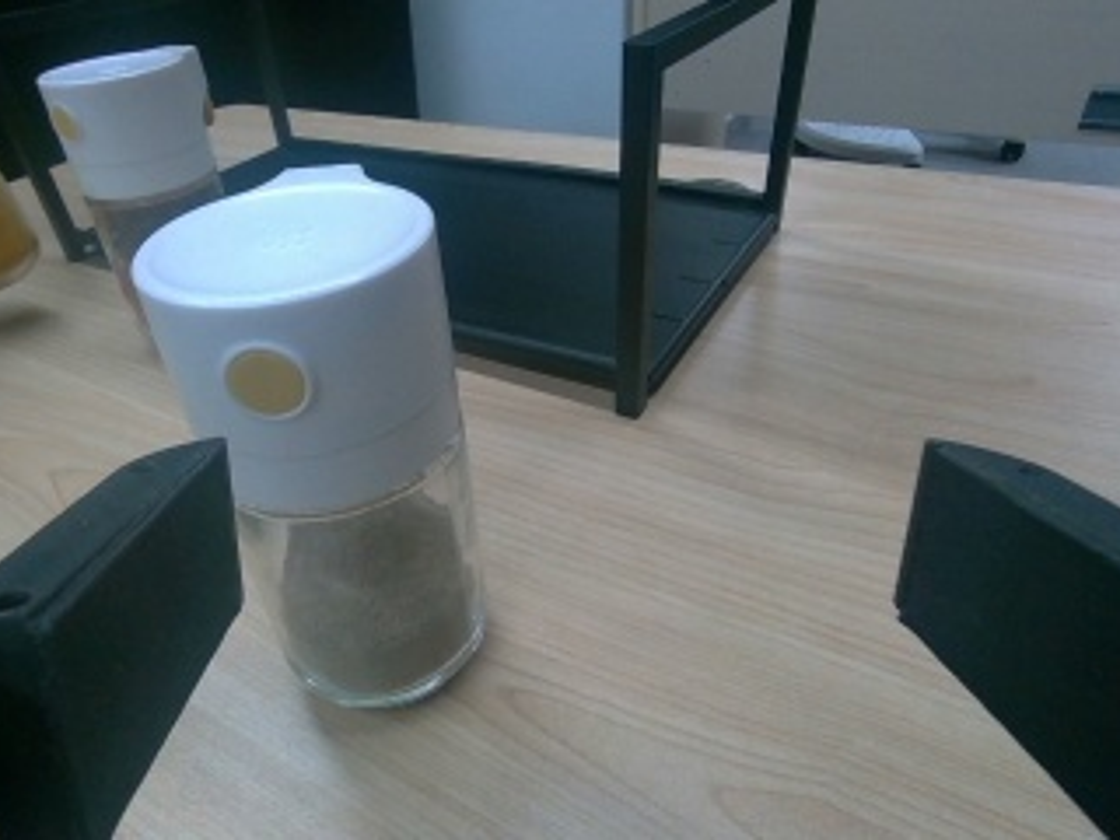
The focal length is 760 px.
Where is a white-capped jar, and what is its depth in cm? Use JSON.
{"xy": [292, 274], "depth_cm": 12.7}
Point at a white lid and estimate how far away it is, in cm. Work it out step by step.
Position in the image: (127, 99)
Edges: (61, 139), (208, 110)
Size in pixels = √((208 − 61)² + (139 − 110)²) = 150 px
Real size ≈ 6.0 cm
Depth = focal length × real size / size in pixels = 760 × 6.0 / 150 = 30.4 cm
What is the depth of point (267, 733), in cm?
20.4
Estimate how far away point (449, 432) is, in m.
0.160
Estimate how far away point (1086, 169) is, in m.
1.890
